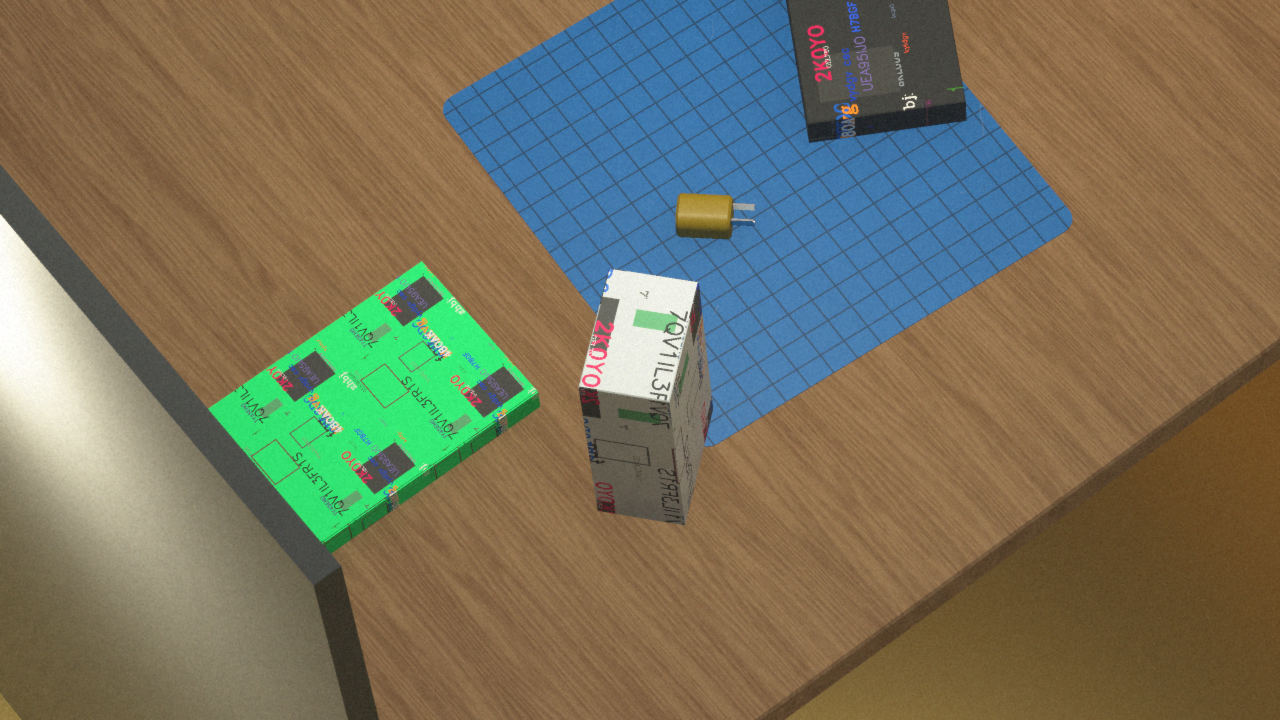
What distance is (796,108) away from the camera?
13.475ft

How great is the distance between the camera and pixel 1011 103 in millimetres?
4098

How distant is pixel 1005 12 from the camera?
4.14 metres

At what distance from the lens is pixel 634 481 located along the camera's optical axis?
12.808 feet

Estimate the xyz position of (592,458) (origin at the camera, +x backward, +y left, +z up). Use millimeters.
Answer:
(-3887, 33, -68)

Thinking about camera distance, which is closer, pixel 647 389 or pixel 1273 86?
pixel 647 389

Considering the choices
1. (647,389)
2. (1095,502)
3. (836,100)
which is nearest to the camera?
(647,389)

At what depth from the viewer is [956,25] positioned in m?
4.13

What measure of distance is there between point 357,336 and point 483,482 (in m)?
0.14

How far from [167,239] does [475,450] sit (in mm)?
290

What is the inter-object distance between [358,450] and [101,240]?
0.27m

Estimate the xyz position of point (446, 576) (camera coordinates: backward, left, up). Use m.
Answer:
(-3.940, 0.135, -0.151)

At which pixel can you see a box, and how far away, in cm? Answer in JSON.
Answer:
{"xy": [646, 396], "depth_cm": 379.3}

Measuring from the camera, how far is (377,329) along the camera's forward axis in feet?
13.17

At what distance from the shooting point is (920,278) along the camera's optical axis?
4.03 meters

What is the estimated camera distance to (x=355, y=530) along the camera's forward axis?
3954 millimetres

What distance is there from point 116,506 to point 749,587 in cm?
48.8

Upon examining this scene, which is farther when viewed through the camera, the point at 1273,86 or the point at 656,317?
the point at 1273,86
